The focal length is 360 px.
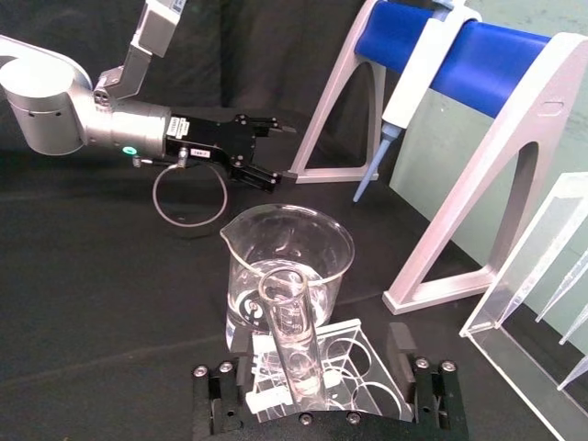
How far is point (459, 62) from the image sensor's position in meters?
0.347

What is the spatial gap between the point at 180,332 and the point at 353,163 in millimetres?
474

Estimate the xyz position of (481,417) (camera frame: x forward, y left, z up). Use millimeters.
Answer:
(303, -159, -166)

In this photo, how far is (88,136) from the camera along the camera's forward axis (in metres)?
0.369

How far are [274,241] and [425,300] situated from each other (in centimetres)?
19.0

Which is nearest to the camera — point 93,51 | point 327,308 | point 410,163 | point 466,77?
point 327,308

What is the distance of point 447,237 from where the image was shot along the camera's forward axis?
0.339 meters

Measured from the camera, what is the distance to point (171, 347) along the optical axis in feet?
1.028

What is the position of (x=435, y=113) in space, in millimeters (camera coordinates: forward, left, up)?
(870, -342, 260)

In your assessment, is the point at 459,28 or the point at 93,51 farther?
the point at 93,51

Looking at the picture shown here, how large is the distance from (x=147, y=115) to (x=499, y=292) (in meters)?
0.392

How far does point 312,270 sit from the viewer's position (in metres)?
0.319

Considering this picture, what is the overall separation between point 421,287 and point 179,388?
0.884 ft

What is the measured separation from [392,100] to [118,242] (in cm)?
33.9

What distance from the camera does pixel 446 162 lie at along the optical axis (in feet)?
2.834

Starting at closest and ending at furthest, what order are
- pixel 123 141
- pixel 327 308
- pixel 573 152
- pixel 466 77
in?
pixel 327 308 → pixel 466 77 → pixel 123 141 → pixel 573 152

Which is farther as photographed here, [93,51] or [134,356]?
[93,51]

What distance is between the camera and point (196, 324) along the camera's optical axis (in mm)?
336

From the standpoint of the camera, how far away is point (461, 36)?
347 mm

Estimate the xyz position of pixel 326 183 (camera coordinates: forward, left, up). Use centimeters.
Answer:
(61.0, -5.6, 6.4)

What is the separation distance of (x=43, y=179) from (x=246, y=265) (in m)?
0.404

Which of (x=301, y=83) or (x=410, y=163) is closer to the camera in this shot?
(x=301, y=83)

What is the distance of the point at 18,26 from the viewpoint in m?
0.623
